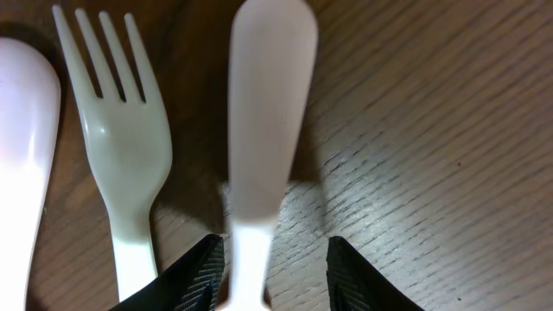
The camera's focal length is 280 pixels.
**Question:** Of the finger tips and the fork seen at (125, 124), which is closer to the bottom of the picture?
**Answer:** the finger tips

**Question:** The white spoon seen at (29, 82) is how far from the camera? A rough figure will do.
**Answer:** 8 centimeters

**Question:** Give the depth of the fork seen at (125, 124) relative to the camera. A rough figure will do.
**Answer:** 9 centimeters

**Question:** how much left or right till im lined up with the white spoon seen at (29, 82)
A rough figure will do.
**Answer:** left by 7 centimeters

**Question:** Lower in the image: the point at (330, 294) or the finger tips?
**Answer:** the point at (330, 294)

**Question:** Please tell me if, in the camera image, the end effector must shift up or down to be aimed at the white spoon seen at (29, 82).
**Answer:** up

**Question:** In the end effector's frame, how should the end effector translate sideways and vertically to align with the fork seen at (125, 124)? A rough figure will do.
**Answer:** left by 5 centimeters, up by 4 centimeters

